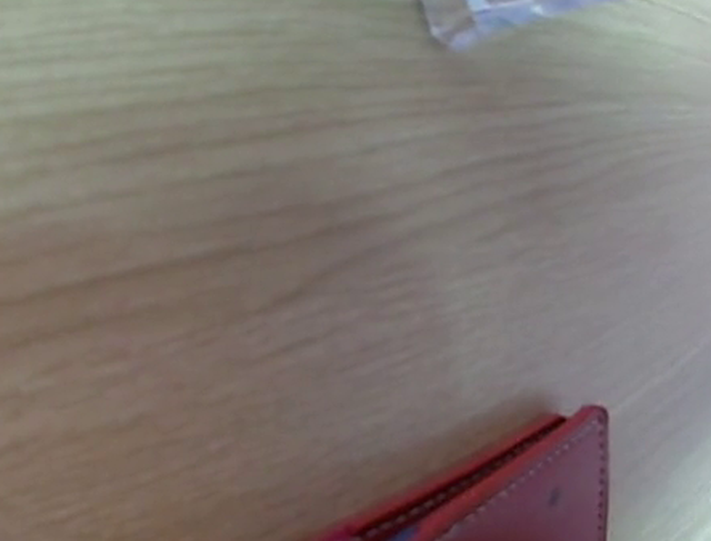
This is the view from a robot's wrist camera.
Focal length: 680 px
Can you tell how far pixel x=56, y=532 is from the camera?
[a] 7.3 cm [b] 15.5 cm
a
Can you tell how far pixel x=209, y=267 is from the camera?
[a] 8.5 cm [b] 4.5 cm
a
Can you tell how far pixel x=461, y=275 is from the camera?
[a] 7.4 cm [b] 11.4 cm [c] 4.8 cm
b
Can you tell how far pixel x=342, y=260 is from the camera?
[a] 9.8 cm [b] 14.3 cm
a
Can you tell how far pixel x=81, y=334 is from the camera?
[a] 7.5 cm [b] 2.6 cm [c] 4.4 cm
a
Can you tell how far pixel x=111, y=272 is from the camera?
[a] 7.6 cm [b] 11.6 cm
a
